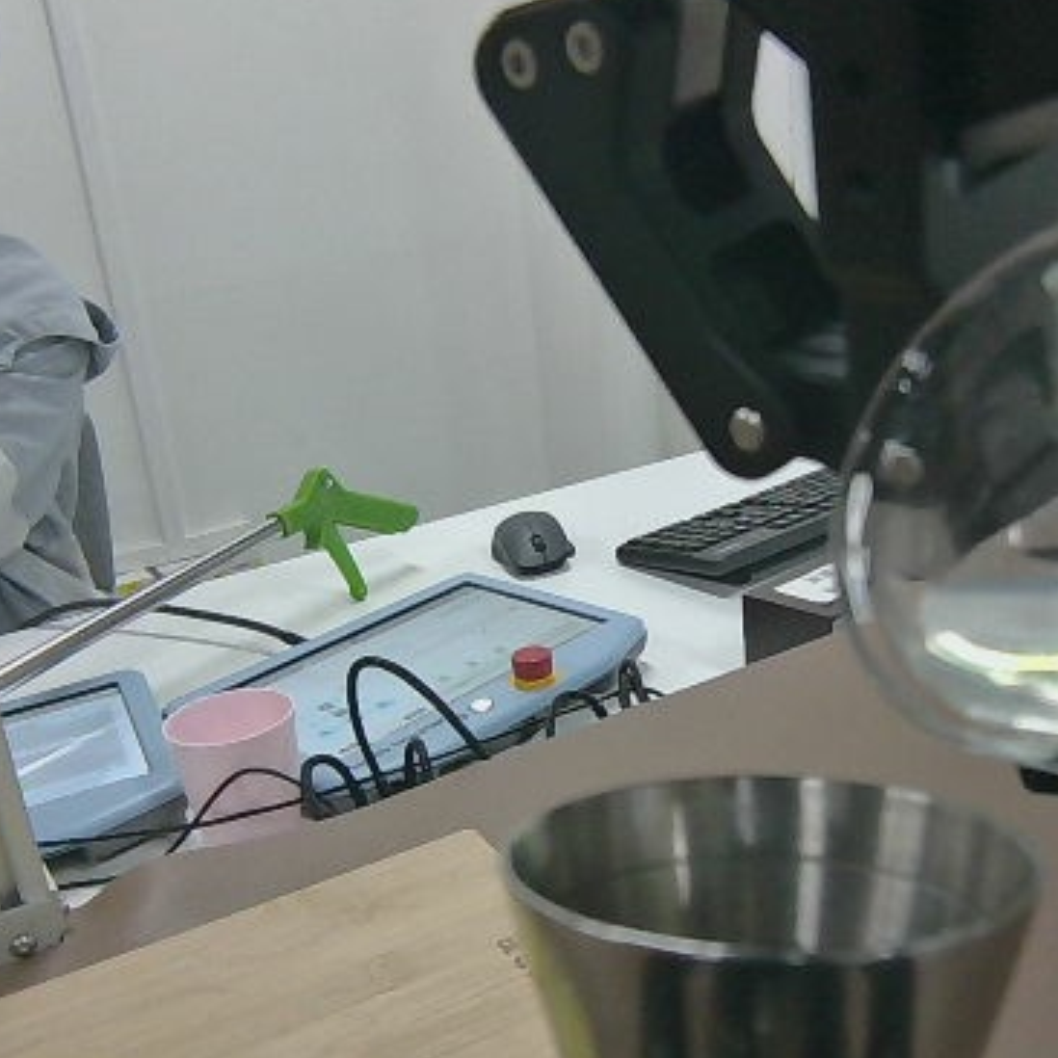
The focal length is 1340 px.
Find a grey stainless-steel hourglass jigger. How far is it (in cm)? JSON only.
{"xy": [773, 1010], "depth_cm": 10.9}
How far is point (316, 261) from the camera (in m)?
2.536
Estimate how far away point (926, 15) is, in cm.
14.7
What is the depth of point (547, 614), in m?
1.051
